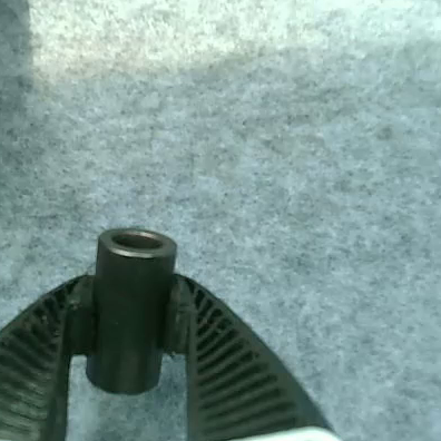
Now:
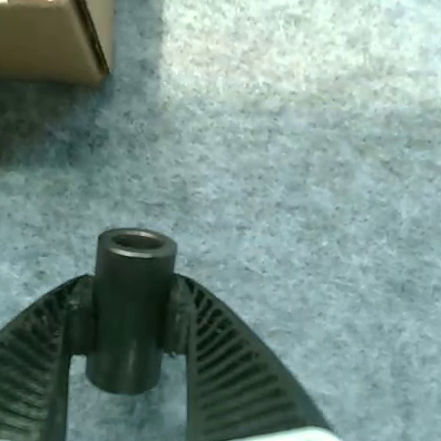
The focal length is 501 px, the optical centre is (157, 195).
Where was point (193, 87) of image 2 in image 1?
[72, 96]
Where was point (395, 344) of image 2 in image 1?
[298, 318]
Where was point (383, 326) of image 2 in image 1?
[284, 303]
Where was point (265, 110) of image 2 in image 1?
[145, 108]
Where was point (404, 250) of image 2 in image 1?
[296, 225]
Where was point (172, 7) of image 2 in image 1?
[42, 20]
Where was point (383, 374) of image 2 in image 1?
[290, 349]
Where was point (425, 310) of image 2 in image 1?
[323, 280]
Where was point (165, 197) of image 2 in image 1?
[57, 208]
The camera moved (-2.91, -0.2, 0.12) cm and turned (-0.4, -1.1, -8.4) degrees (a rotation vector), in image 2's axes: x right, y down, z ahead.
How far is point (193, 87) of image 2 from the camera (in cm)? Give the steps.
Match in image 1: (72, 96)
Lens distortion: small
With the camera's turn undone = (72, 96) rotated by (0.4, 1.1, 8.4) degrees = (97, 82)
Shift in x = 97 - 193 = -96 px
Pixels from centre = 97 - 157 = -60 px
Depth = (focal length * move right - pixels from centre * move ahead) / shift = (501 * (-2.91) - (-60) * 0.12) / (-96) = (-1457.91 - (-7.2)) / (-96) = -1450.71 / (-96) = 15.1 cm
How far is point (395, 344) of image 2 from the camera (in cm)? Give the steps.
Match in image 1: (298, 318)
Lens distortion: small
With the camera's turn undone = (298, 318) rotated by (0.4, 1.1, 8.4) degrees = (289, 335)
Shift in x = 289 - 395 = -106 px
Pixels from centre = 289 - 157 = 132 px
Depth = (focal length * move right - pixels from centre * move ahead) / shift = (501 * (-2.91) - 132 * 0.12) / (-106) = (-1457.91 - 15.84) / (-106) = -1473.75 / (-106) = 13.9 cm
